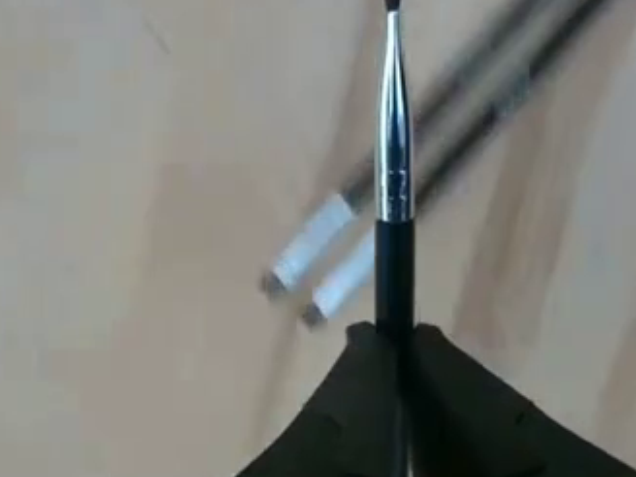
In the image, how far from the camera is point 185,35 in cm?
17.6

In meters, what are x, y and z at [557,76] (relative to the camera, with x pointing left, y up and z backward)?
(-0.062, 0.042, -0.160)

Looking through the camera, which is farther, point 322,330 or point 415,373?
point 322,330

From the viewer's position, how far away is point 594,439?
176mm

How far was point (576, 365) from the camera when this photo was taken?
173 mm

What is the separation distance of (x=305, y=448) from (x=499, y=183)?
0.120m

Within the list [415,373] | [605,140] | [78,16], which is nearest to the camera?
[415,373]

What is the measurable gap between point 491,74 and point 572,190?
37 millimetres

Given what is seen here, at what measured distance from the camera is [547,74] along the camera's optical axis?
160 millimetres

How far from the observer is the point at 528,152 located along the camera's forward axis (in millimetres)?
165

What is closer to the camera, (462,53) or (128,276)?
(462,53)

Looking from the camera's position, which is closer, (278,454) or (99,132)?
(278,454)

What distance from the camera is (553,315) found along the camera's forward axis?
17.2 cm

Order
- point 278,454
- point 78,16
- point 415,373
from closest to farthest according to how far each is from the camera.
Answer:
point 278,454
point 415,373
point 78,16

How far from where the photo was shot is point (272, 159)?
17.8cm

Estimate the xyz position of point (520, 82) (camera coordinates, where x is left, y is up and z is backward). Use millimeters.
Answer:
(-53, 40, -161)

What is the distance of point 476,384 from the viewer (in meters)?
0.080

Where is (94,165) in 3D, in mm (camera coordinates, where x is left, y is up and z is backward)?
(67, 22, -190)

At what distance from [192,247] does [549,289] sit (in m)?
0.103

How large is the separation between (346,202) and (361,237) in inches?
0.43

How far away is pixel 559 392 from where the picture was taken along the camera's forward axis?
17.6 cm

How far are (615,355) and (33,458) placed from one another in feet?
0.620
